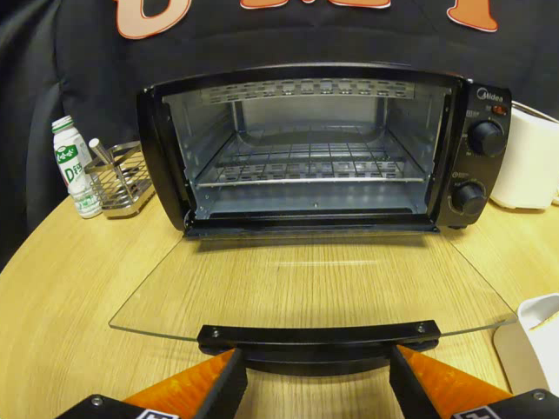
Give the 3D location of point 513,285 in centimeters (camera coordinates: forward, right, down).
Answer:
(20.4, 23.2, 8.2)

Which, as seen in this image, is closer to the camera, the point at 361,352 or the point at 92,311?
the point at 361,352

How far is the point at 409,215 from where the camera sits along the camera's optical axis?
0.872 feet

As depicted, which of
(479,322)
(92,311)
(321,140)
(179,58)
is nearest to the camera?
(479,322)

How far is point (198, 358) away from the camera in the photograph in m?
0.181

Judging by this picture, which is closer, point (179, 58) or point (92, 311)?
point (92, 311)

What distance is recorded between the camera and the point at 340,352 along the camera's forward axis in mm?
138

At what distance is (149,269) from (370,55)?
659 millimetres

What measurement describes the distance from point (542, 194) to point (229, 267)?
17.28 inches

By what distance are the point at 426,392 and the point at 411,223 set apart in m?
0.208

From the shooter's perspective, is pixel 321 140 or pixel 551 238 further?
pixel 321 140

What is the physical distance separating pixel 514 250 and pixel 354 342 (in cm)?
25.7

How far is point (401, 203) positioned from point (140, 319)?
292 millimetres

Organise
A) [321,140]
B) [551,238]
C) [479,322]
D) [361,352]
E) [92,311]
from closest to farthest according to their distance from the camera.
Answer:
[361,352] < [479,322] < [92,311] < [551,238] < [321,140]

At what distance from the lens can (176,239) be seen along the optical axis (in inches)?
12.37

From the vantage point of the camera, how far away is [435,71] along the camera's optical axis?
178 mm

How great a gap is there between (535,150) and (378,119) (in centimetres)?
25.1

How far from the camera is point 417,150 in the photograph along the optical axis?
0.275m

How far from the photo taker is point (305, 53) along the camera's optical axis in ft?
1.892

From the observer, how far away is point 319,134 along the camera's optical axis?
447 mm

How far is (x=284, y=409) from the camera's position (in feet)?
0.464

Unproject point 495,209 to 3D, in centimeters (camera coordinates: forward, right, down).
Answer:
(32.2, 30.3, -0.8)

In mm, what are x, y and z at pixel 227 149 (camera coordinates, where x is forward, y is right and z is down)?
(382, -73, -94)
